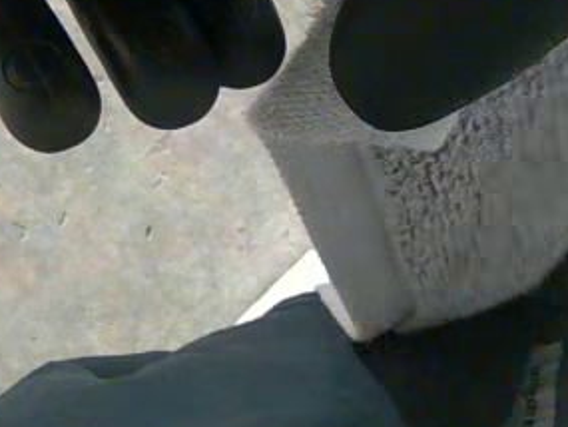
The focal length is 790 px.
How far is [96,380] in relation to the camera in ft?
1.082

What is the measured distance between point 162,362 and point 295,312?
64 millimetres

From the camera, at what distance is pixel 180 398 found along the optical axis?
0.281 metres

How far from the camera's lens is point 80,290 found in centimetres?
59.7

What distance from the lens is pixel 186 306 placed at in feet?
2.025

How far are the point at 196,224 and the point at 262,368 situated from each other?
0.329m

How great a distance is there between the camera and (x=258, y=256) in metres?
0.627

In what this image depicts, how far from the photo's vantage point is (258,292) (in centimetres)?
62.9

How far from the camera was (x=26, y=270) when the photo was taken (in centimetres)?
58.7

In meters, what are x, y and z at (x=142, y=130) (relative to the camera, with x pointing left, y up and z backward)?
(0.109, 0.064, -0.596)

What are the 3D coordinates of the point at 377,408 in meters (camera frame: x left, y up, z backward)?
(-0.030, -0.062, -0.261)

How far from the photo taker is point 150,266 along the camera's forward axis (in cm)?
60.8

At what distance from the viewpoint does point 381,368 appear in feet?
0.920

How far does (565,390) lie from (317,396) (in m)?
0.081

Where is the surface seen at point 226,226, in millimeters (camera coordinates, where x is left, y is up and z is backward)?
(46, -9, -618)
